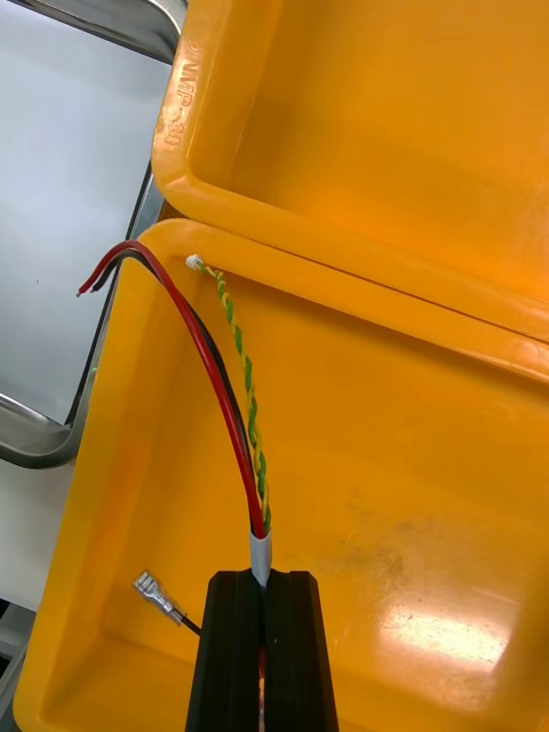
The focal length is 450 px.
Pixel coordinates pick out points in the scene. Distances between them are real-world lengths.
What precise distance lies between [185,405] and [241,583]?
182 millimetres

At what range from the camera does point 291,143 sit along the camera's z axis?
0.23 meters

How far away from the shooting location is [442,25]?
217 mm

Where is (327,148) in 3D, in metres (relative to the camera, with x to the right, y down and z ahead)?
(0.033, -0.113, 0.234)

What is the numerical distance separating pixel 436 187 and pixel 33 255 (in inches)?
8.90

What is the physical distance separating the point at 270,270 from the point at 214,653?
0.14 m

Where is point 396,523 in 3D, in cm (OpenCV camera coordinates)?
(8.1, 9.7, 27.6)

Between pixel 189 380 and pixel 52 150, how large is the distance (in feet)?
0.48

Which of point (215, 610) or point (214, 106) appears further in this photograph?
point (214, 106)

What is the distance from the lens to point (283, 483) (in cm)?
27.8

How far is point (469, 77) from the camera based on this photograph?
0.22 metres

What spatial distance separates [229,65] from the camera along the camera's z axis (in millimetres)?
181

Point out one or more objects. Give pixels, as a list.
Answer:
- metal terminal [153, 594]

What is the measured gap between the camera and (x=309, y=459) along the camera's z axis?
27.3cm

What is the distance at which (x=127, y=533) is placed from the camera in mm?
295

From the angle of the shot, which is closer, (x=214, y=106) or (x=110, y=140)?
(x=214, y=106)

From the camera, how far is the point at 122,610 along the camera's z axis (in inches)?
12.25

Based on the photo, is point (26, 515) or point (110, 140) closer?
point (110, 140)
